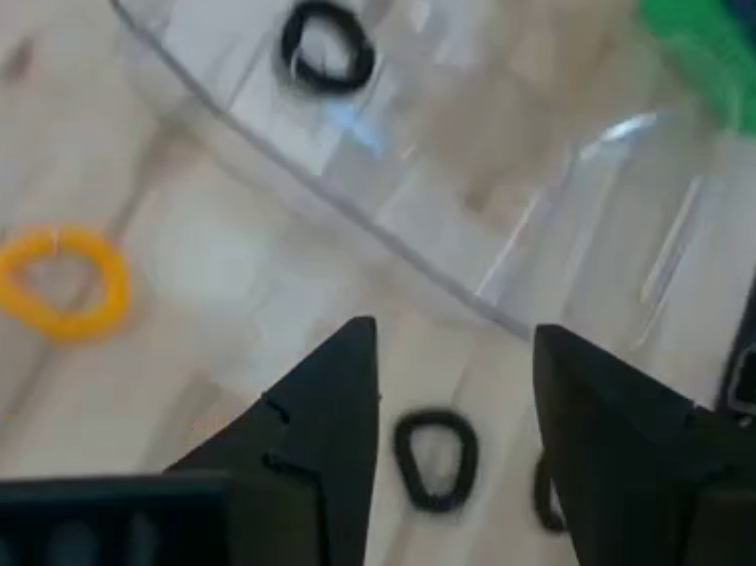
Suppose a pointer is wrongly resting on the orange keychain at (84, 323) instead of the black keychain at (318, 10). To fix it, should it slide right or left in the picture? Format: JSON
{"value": "right"}
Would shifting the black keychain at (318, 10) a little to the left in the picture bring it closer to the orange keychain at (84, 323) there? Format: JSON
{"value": "yes"}
